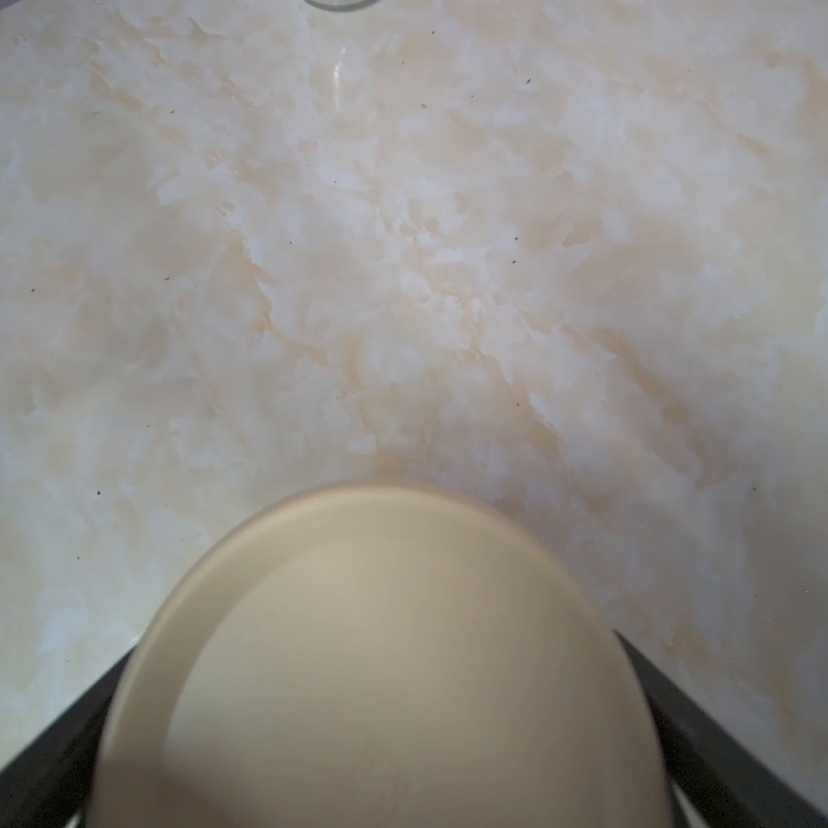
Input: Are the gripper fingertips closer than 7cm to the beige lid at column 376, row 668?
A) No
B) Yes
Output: B) Yes
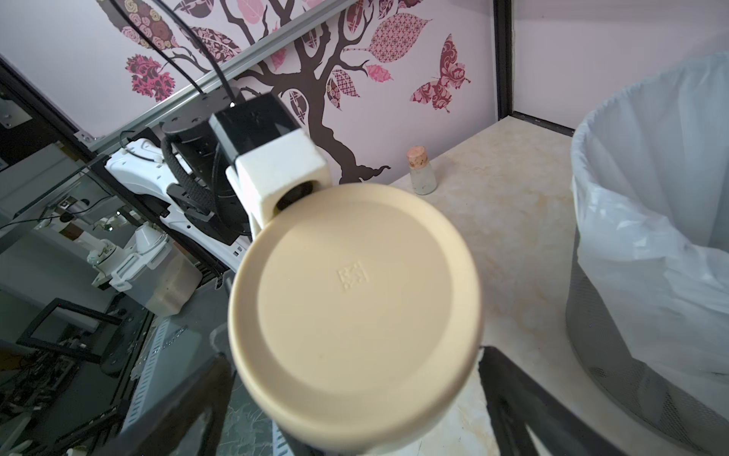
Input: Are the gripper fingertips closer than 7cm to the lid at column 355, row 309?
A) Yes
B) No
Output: A) Yes
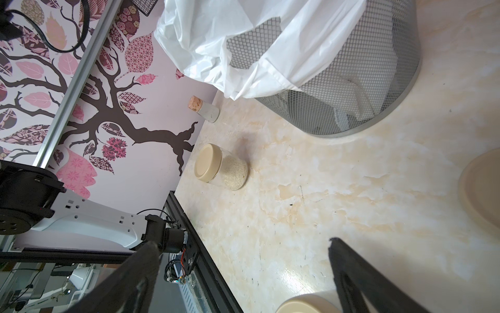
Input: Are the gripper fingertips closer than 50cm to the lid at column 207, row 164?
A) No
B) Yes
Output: B) Yes
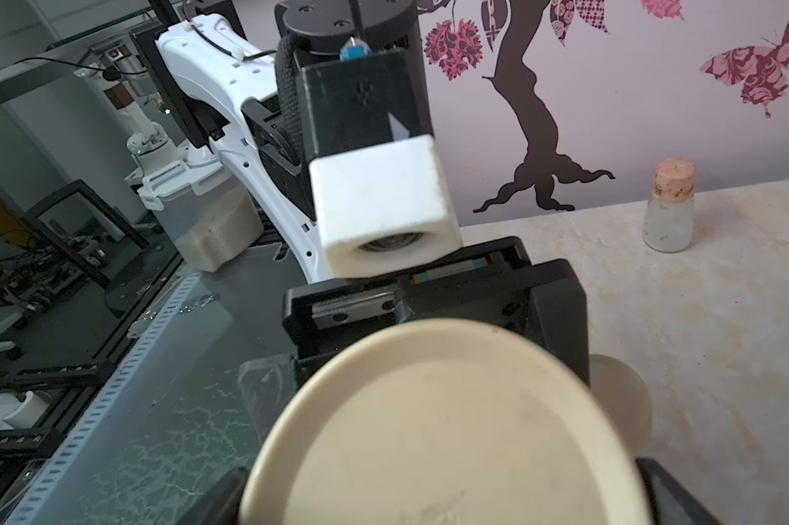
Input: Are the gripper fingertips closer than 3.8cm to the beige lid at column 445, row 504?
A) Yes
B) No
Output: A) Yes
